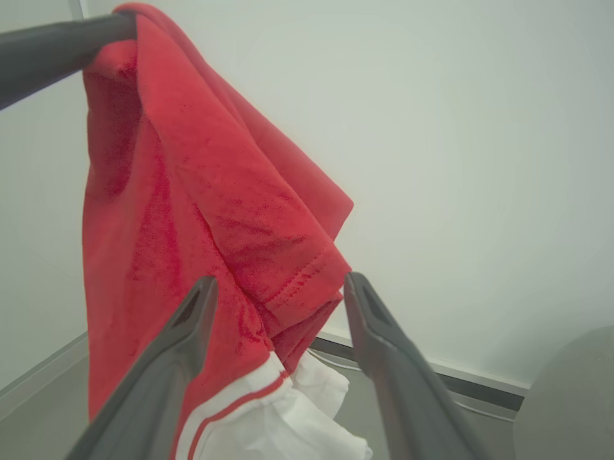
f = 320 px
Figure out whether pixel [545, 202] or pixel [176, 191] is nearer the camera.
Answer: pixel [176, 191]
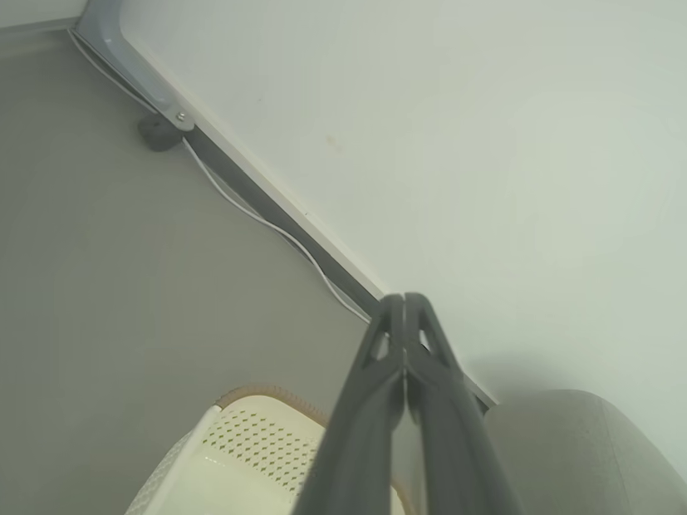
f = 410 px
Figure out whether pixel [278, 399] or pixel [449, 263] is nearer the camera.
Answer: pixel [278, 399]
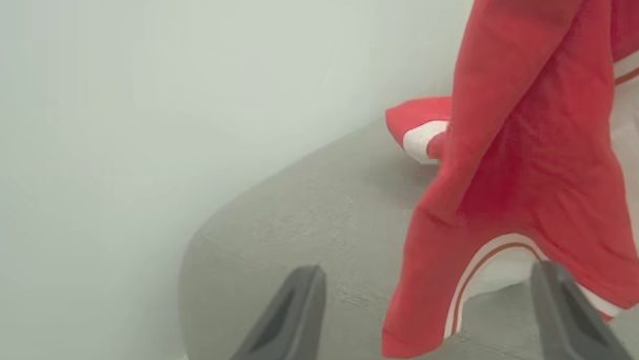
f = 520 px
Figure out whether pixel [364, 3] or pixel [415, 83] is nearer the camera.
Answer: pixel [364, 3]
